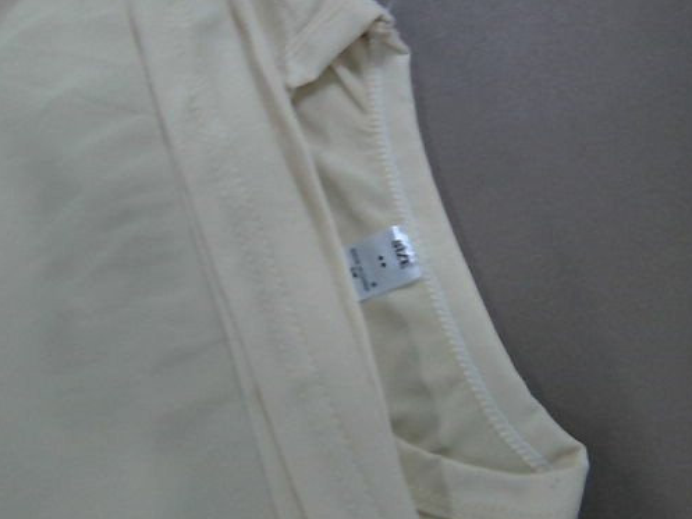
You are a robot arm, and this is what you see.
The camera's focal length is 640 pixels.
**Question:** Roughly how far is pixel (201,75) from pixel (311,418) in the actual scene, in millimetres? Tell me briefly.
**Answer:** From pixel (201,75) to pixel (311,418) it is 129 millimetres.

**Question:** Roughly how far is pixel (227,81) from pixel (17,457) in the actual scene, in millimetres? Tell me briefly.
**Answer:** From pixel (227,81) to pixel (17,457) it is 147 millimetres.

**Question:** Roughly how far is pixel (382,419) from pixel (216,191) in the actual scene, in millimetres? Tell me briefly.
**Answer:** From pixel (382,419) to pixel (216,191) it is 94 millimetres.

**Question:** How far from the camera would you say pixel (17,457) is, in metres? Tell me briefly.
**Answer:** The depth of pixel (17,457) is 0.220 metres.

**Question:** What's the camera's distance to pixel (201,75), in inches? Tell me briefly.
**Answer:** In this image, the depth of pixel (201,75) is roughly 9.3 inches.

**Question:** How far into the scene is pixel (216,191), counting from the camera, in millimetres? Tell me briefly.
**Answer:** The estimated depth of pixel (216,191) from the camera is 222 millimetres.

